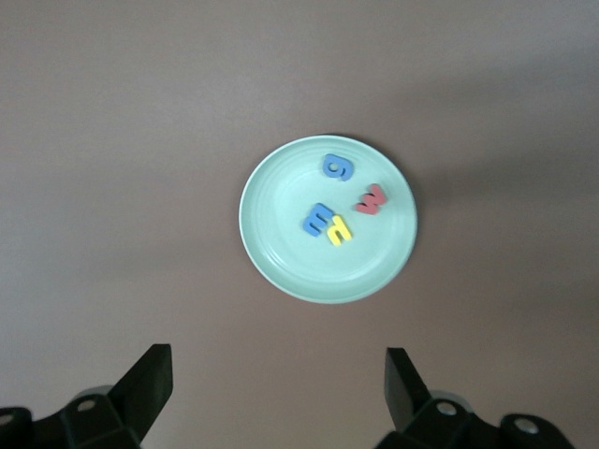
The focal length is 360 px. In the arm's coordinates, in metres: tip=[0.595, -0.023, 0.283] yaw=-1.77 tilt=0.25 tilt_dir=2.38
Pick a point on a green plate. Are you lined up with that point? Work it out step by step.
Green plate: at (314, 270)
Where the gripper would land: (324, 212)
Offset right in the image ≈ -0.013 m
Offset up in the image ≈ -0.076 m
Image right, in the arm's axes = (cos(yaw), sin(yaw)) = (cos(-1.77), sin(-1.77)) = (-0.198, -0.980)
Image up, in the arm's axes = (-sin(yaw), cos(yaw)) = (0.980, -0.198)
Move = offset right * image right + offset up * image up = -0.013 * (-0.198, -0.980) + (-0.076) * (0.980, -0.198) = (-0.072, 0.028) m
Target = tip + move = (0.595, -0.023) + (-0.072, 0.028) = (0.523, 0.005) m
Length of the move = sqrt((-0.072)^2 + 0.028^2) = 0.077 m
Lined up (within 0.02 m)? 0.077 >= 0.02, so no
